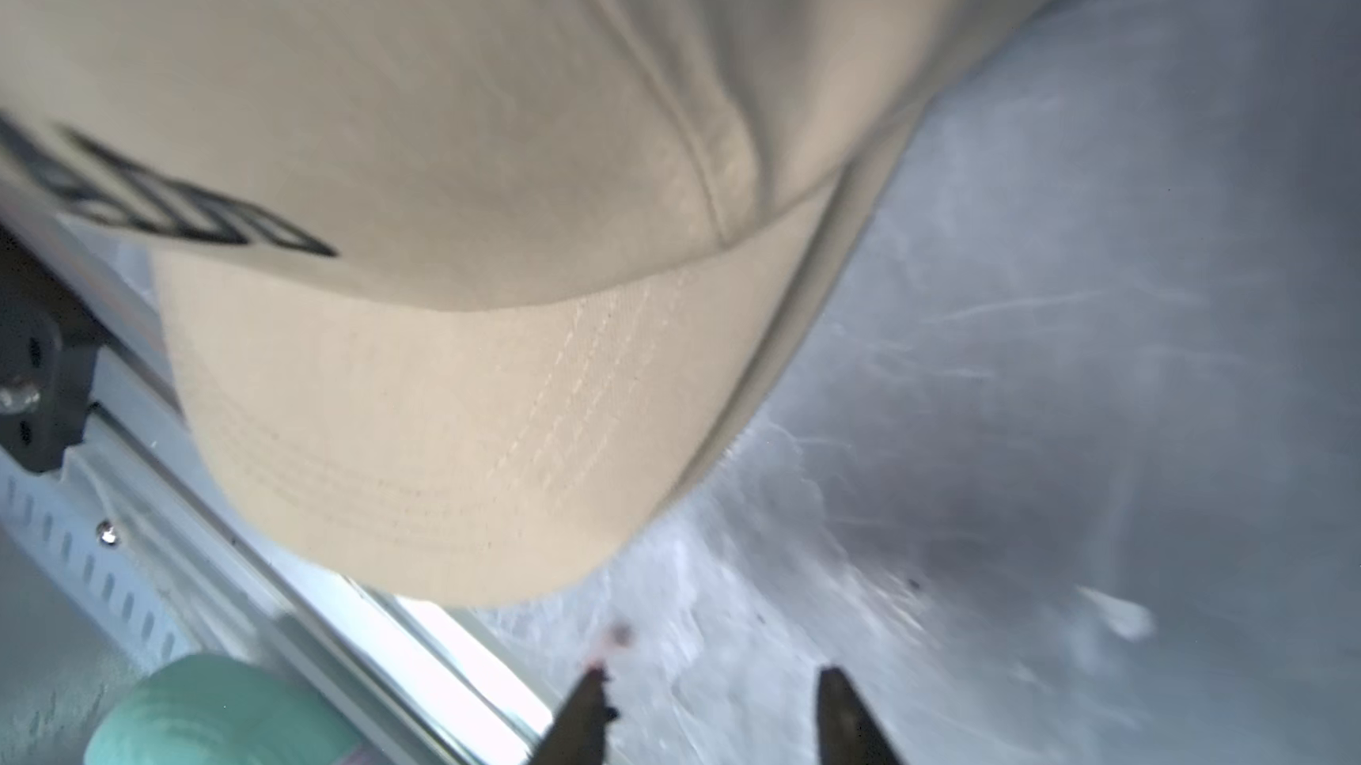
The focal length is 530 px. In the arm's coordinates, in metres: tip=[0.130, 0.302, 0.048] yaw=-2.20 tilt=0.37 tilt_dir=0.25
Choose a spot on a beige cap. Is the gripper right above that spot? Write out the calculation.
Beige cap: pixel (452, 363)
Spot straight below the gripper: (758, 586)
Offset right in the picture ≈ -0.075 m
Offset up in the picture ≈ 0.048 m
Picture right, in the arm's axes = (cos(yaw), sin(yaw)) = (cos(-2.20), sin(-2.20)) = (-0.589, -0.808)
Picture up, in the arm's axes = (-sin(yaw), cos(yaw)) = (0.808, -0.589)
Move = offset right × picture right + offset up × picture up = -0.075 × (-0.589, -0.808) + 0.048 × (0.808, -0.589) = (0.083, 0.032) m
Goal = tip + move = (0.130, 0.302) + (0.083, 0.032) = (0.213, 0.334) m
Distance to move = √(0.083² + 0.032²) = 0.089 m
Lined up (within 0.02 m)? 0.089 ≥ 0.02, so no
